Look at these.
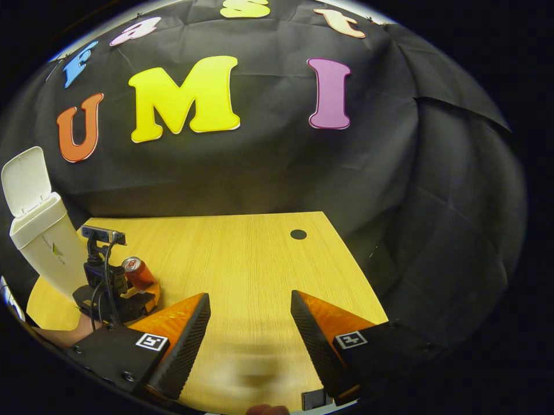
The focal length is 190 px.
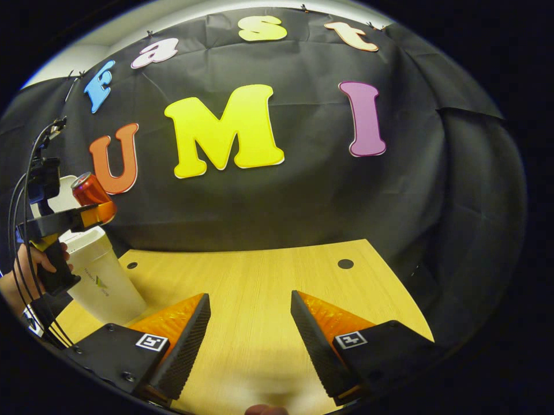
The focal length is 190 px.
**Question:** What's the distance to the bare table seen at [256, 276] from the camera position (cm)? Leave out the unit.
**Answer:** 56.3

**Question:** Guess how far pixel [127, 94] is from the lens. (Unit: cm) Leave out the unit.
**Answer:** 40.1

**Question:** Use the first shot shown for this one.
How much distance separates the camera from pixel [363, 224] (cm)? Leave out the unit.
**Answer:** 81.7

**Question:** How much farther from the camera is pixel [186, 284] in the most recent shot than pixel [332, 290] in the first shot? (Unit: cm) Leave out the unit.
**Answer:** 8.6

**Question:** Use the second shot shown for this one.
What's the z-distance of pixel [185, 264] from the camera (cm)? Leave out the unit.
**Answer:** 61.9

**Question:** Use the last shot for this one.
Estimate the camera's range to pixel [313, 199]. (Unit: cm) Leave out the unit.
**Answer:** 61.9

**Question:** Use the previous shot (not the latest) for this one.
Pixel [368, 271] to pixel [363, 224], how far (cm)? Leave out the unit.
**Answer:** 35.0

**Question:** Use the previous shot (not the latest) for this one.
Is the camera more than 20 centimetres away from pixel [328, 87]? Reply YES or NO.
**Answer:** YES

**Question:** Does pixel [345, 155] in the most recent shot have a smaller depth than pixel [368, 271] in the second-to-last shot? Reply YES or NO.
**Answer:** YES

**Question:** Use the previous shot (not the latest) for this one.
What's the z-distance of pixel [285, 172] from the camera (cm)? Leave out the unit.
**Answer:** 63.2

